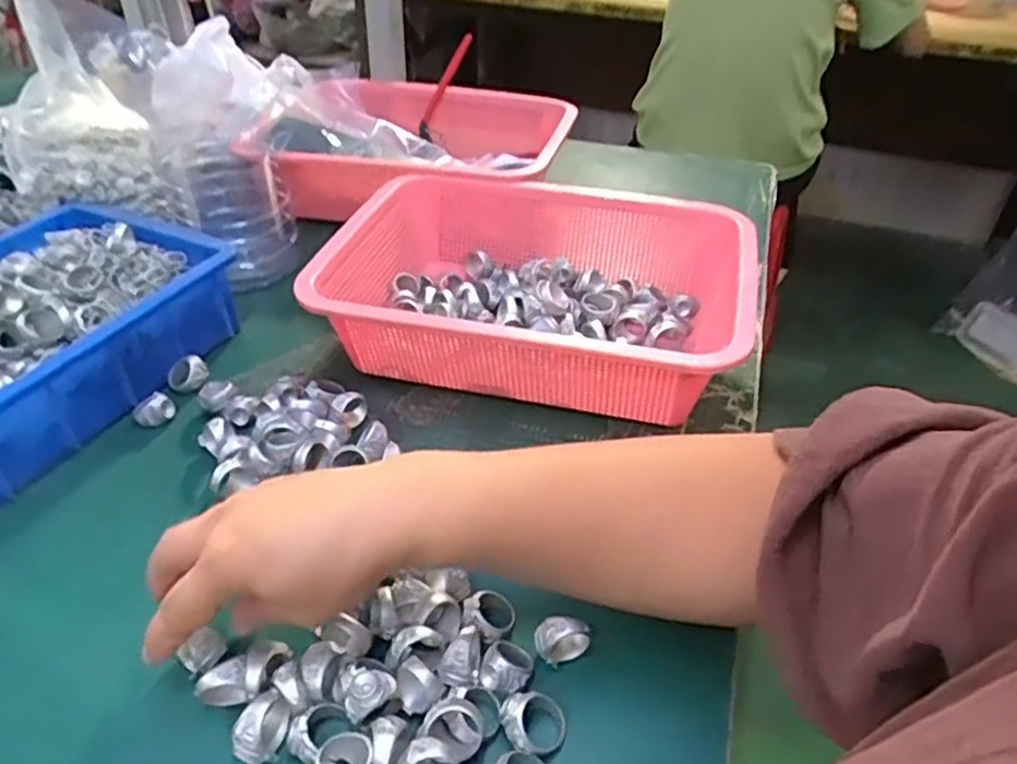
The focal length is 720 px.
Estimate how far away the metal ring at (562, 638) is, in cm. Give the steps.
Endpoints: (533, 641), (591, 641)
Actual size ≈ 2.8 cm
Apparent size = 591 - 533 = 58 px
Distance from the camera = focal length × actual size / apparent size = 720 × 2.8 / 58 = 34.8 cm
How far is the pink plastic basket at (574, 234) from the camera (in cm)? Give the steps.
Endpoints: (301, 269), (756, 345)
Actual size ≈ 35.4 cm
Apparent size = √((756 - 301)² + (345 - 269)²) = 461 px
Distance from the camera = focal length × actual size / apparent size = 720 × 35.4 / 461 = 55.3 cm
